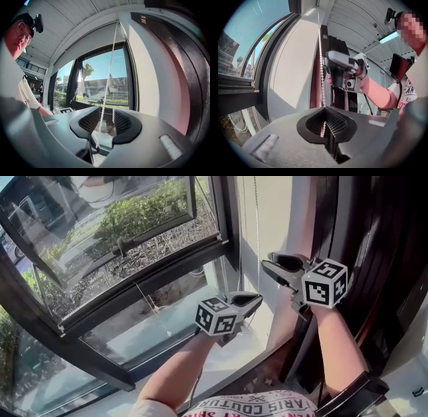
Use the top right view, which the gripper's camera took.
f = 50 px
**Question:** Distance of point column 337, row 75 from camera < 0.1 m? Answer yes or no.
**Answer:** No.

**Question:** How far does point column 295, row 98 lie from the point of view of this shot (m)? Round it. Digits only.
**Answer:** 0.22

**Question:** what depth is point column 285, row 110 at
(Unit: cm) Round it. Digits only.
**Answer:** 20

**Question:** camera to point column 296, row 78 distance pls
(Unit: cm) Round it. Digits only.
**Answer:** 23

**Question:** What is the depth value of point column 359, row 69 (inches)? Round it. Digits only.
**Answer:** 6

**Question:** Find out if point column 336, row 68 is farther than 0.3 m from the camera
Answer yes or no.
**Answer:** No.

